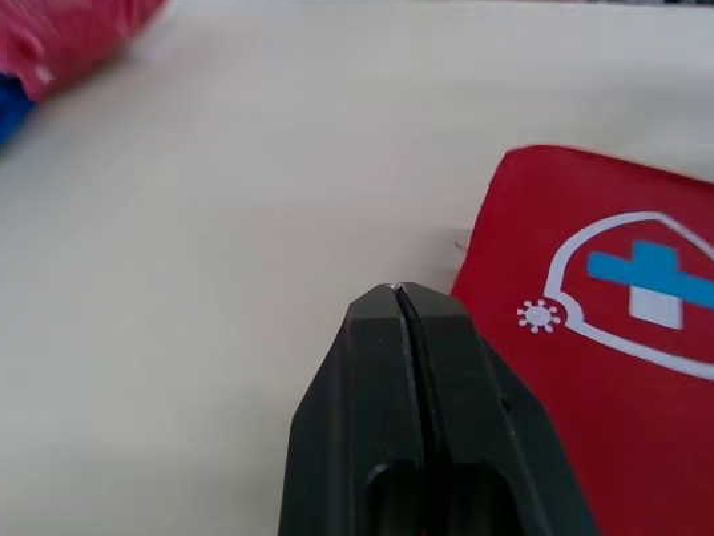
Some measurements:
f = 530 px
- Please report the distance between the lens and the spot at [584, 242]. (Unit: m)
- 0.156 m
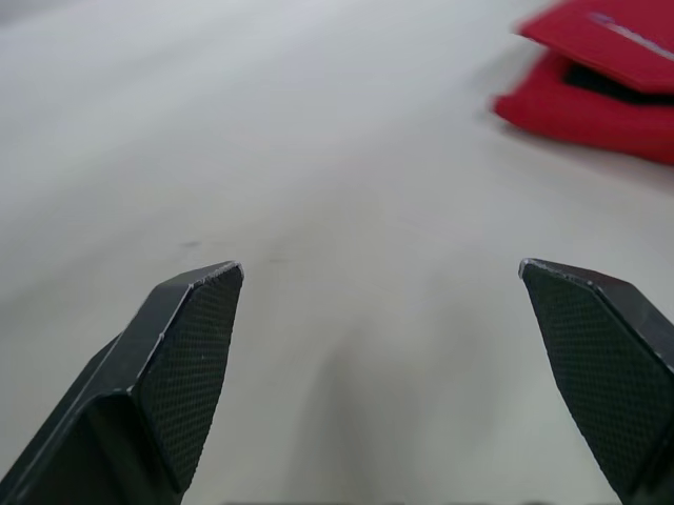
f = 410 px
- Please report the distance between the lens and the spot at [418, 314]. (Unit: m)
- 0.136 m
